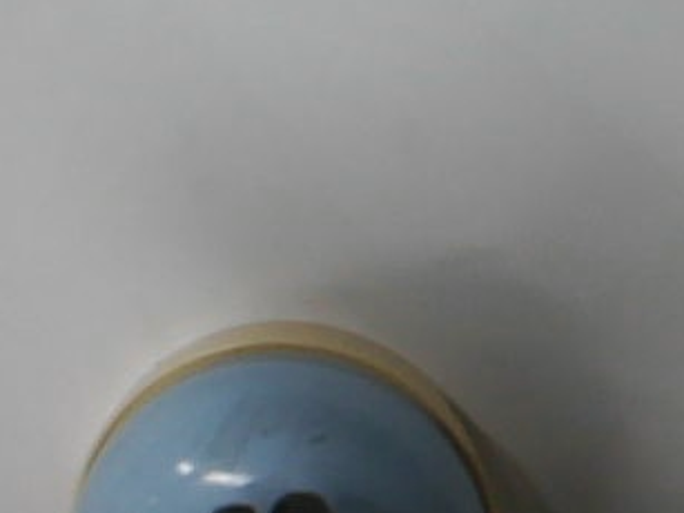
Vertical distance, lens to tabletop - 167 millimeters
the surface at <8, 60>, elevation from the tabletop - 0 millimeters
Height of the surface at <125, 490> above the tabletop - 30 millimeters
